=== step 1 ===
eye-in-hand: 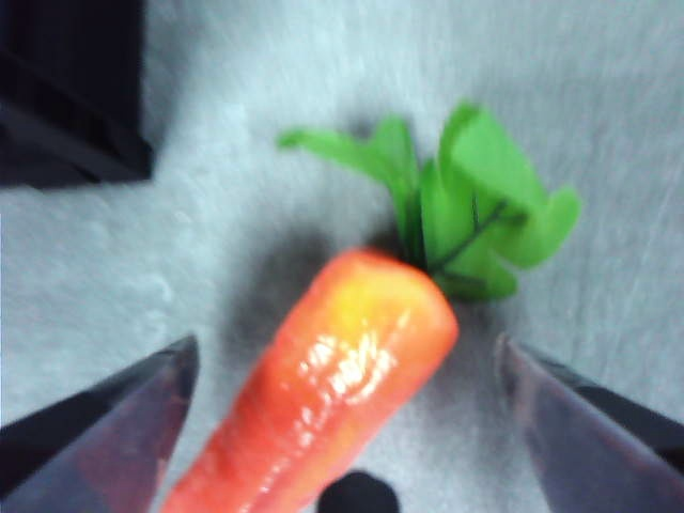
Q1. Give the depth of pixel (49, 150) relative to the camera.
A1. 14.0 cm

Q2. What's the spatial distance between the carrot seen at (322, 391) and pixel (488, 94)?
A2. 10.9 cm

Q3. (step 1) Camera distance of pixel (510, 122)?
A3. 15.6 cm

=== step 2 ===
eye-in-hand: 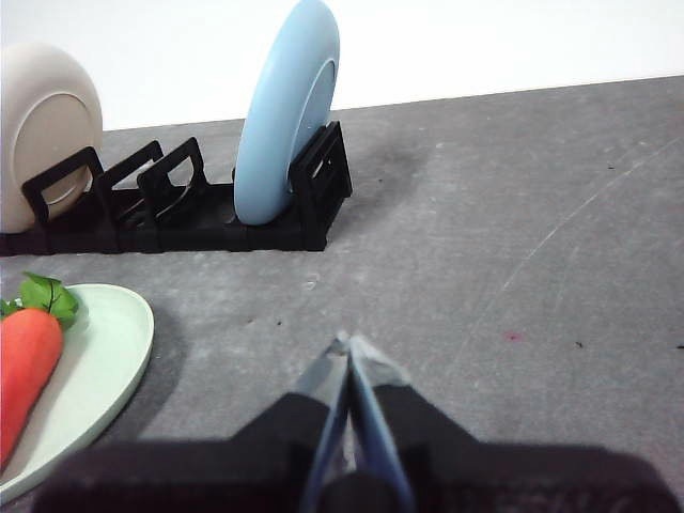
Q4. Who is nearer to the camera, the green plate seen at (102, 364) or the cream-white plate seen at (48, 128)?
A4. the green plate

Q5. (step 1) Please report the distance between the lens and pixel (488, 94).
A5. 15.9 cm

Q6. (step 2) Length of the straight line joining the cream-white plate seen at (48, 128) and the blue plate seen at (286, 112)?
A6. 27.9 cm

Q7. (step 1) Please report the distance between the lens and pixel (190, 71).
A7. 18.0 cm

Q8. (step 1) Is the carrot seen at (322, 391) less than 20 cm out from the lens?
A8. yep

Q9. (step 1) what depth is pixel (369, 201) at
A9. 15.9 cm

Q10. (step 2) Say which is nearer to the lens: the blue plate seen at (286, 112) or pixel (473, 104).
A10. the blue plate seen at (286, 112)

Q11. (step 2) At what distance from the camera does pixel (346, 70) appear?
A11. 74.3 cm

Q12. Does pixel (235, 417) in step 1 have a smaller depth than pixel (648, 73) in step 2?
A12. yep

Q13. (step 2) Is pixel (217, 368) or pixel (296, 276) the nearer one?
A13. pixel (217, 368)

